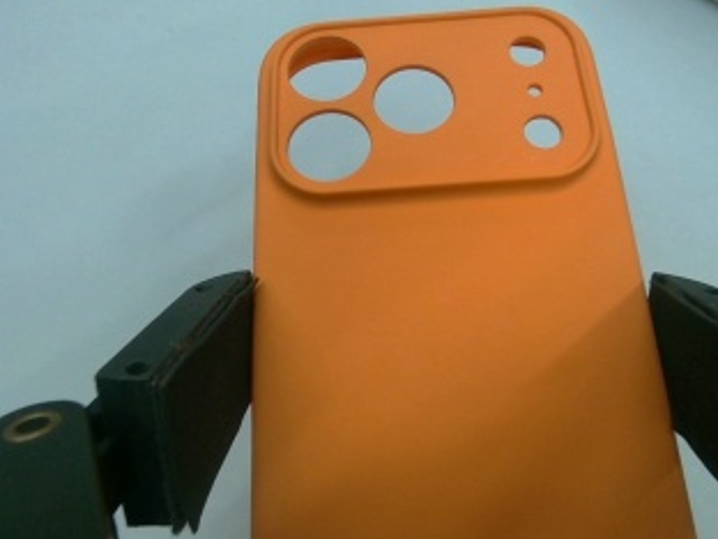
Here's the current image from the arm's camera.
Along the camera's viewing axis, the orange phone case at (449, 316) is 8 centimeters out.
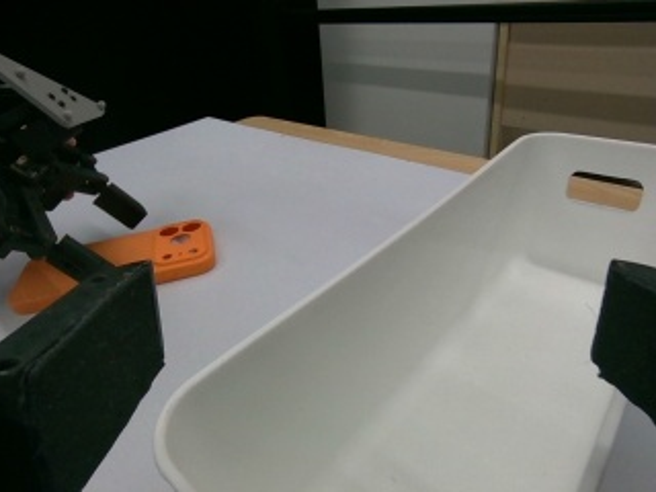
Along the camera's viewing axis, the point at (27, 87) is 28 centimeters out.
